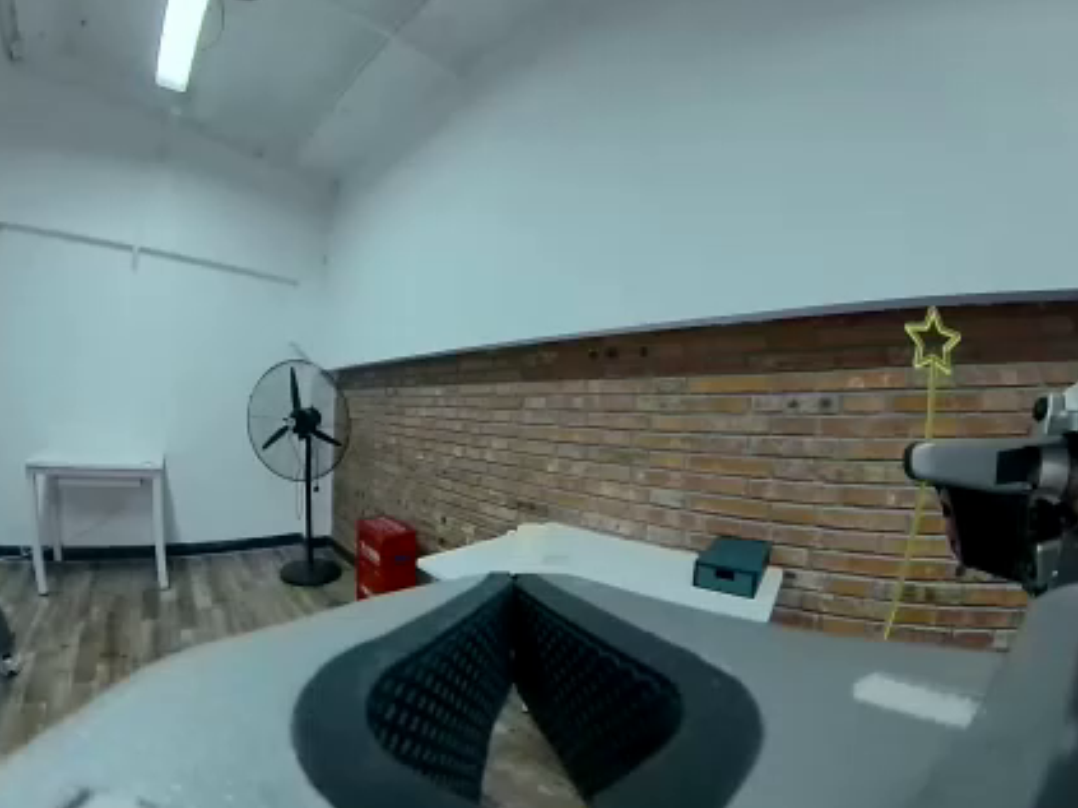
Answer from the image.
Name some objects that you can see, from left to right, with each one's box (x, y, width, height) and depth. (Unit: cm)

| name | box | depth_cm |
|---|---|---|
| black pedestal fan | [247, 359, 102, 227] | 227.2 |
| red toolbox | [357, 517, 61, 82] | 177.1 |
| small white table | [418, 523, 364, 99] | 90.7 |
| dark green box | [693, 538, 77, 61] | 76.0 |

